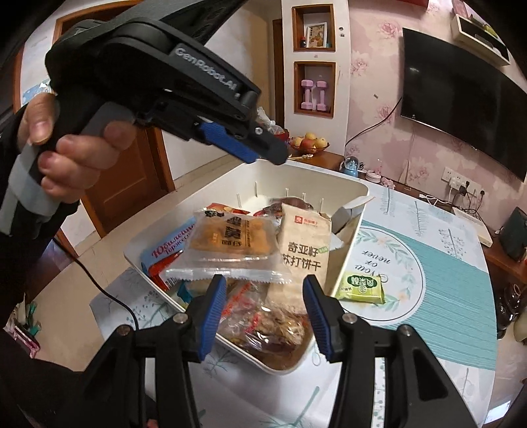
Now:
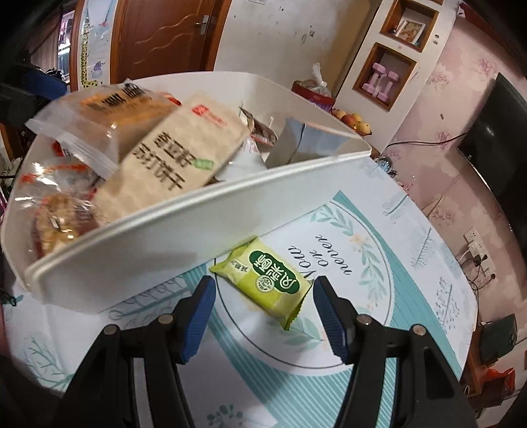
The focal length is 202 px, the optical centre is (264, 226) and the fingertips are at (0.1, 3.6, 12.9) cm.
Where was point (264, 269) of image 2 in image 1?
[357, 283]
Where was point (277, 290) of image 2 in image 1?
[369, 288]
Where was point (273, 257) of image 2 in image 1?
[357, 275]
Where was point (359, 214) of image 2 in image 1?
[374, 225]
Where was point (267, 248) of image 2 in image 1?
[351, 273]
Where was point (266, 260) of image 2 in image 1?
[355, 278]
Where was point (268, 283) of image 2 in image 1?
[363, 288]
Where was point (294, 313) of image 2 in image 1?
[382, 294]
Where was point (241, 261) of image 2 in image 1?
[345, 286]
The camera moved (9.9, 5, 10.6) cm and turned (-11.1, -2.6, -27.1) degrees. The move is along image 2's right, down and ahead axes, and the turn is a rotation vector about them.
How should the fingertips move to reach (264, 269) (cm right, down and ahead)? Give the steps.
In image 1: (357, 283)
Lens distortion: too large to triangulate
Depth ≈ 14.9 cm
Right of the camera = (x - centre x) × depth / focal length = (264 - 264) × 14.9 / 202 = 0.0 cm
Down from the camera = (y - centre y) × depth / focal length = (269 - 226) × 14.9 / 202 = 3.2 cm
From the fingertips = (right, down, depth) - fingertips = (0.0, 3.2, 14.9) - (0.1, 3.6, 12.9) = (-0.1, -0.4, 2.0) cm
Is that point where the fingertips would close? no
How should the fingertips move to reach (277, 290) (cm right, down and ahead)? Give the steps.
In image 1: (369, 288)
Lens distortion: too large to triangulate
Depth ≈ 14.2 cm
Right of the camera = (x - centre x) × depth / focal length = (277 - 264) × 14.2 / 202 = 0.9 cm
Down from the camera = (y - centre y) × depth / focal length = (290 - 226) × 14.2 / 202 = 4.5 cm
From the fingertips = (right, down, depth) - fingertips = (0.9, 4.5, 14.2) - (0.1, 3.6, 12.9) = (0.8, 0.9, 1.3) cm
Is that point where the fingertips would close? maybe
